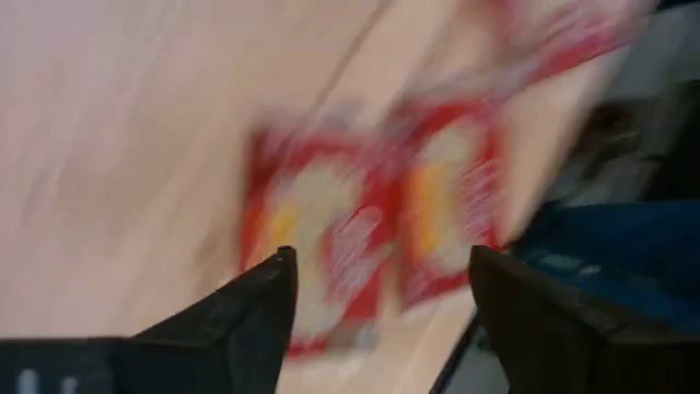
Identify the one closer to the camera: point [512, 112] or point [307, 198]. Tell me briefly. Of point [512, 112] and point [307, 198], the shallower in depth is point [307, 198].
which of point [280, 261] and point [529, 158] does the camera see from farther away
Tell me briefly. Of point [280, 261] and point [529, 158], the more distant from the viewpoint is point [529, 158].
How far away from the viewer does point [416, 105] sit, in centimetres? Tell me briefly. The estimated depth of point [416, 105] from the camera is 25.9 centimetres.
So how far away from us is point [341, 83] in this picture, in centimetres? Tell me briefly. In this image, the depth of point [341, 83] is roughly 23.3 centimetres.
How far from the camera would you say point [381, 97] is, in centimetres? Tell me briefly. In this image, the depth of point [381, 97] is roughly 24.9 centimetres.
Judging from the image, how far is point [280, 261] from point [381, 97], in centimetres? Tell me briefly. The estimated distance from point [381, 97] to point [280, 261] is 18.5 centimetres.
